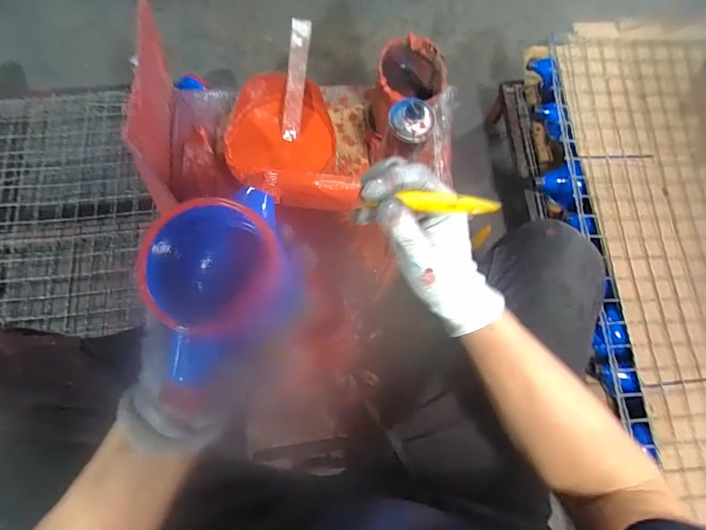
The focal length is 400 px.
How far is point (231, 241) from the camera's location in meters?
0.30

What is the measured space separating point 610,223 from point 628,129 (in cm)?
19.4

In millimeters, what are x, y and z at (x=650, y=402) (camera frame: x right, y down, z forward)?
(435, 198, 613)

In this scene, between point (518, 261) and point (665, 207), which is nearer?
point (518, 261)

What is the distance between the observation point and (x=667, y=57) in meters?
0.78

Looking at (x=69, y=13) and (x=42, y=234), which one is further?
(x=69, y=13)

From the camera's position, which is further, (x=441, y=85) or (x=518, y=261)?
(x=441, y=85)

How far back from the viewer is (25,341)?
37.9cm

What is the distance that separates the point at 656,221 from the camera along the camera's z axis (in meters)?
0.69

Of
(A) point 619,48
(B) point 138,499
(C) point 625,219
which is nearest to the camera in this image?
(B) point 138,499

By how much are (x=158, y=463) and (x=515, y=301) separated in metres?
0.38

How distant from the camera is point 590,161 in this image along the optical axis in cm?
69.8

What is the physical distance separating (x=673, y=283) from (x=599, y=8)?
84.8cm

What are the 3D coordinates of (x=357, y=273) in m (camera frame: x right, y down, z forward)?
(0.008, 0.014, 0.798)

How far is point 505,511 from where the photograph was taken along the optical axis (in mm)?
430

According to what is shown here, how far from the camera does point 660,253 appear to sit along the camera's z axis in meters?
0.68

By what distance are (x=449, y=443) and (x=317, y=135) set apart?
428 mm

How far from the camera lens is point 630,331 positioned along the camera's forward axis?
632 millimetres

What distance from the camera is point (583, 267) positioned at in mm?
457

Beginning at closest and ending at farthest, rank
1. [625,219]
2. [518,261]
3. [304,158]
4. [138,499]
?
1. [138,499]
2. [518,261]
3. [304,158]
4. [625,219]

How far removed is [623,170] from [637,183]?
31mm

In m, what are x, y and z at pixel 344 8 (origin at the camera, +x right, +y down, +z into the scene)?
(-0.025, -0.695, 1.042)

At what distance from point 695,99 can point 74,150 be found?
1.19m
